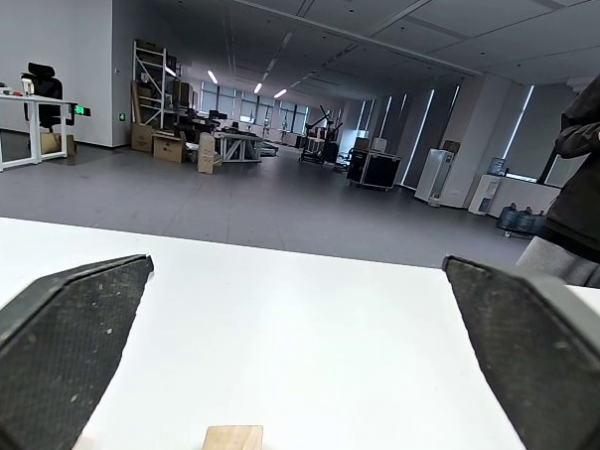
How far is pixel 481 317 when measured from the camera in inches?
3.06

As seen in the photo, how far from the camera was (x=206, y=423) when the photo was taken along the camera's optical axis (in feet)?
0.700

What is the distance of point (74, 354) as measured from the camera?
6.6 centimetres

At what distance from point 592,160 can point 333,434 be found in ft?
4.276

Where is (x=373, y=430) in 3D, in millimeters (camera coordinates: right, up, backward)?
(59, -166, -234)

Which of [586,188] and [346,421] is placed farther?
[586,188]

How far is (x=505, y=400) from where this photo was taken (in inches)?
2.80

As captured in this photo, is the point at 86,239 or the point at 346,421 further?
the point at 86,239

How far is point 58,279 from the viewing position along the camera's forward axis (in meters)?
0.067

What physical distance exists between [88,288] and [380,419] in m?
0.257

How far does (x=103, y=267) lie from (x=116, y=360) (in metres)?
0.027

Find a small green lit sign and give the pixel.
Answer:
(81, 109)

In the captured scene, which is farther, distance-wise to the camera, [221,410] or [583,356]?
[221,410]

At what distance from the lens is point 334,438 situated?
221 millimetres

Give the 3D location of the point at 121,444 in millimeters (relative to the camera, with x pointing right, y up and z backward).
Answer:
(-117, -144, -188)

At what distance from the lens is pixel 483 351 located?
0.077 meters

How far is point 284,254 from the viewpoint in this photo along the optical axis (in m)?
0.502

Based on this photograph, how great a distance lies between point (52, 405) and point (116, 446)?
0.178 m
